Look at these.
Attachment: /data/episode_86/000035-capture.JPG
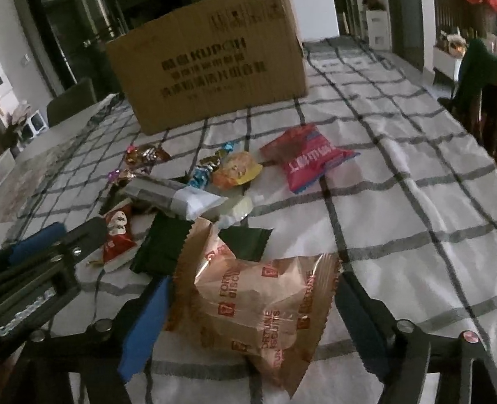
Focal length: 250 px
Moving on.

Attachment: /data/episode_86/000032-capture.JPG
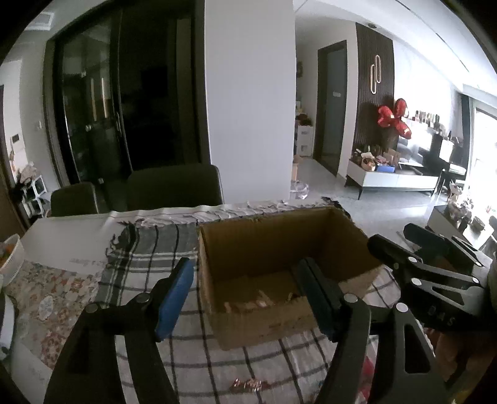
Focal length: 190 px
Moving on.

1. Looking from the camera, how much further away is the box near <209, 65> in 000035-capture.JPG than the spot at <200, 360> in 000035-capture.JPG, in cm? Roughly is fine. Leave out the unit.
15
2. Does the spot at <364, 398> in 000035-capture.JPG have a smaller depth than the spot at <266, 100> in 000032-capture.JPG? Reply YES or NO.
YES
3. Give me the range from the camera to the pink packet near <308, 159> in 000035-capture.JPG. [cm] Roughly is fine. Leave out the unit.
18
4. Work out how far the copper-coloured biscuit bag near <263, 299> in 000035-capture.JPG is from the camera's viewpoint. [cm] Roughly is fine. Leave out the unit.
10
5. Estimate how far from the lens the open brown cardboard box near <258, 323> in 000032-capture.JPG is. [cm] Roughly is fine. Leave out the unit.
19
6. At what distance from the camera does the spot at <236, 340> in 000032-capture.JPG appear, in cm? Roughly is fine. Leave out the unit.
22
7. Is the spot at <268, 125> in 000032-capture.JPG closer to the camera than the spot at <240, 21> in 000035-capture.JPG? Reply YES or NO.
NO
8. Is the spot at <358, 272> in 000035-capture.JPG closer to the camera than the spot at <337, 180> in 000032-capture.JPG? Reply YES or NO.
YES
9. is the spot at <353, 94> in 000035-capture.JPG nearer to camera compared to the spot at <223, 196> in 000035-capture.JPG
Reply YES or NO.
NO
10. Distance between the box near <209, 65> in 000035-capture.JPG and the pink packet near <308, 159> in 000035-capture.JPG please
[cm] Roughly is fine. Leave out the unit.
18
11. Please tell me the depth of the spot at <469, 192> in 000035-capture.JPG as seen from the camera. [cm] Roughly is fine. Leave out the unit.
14
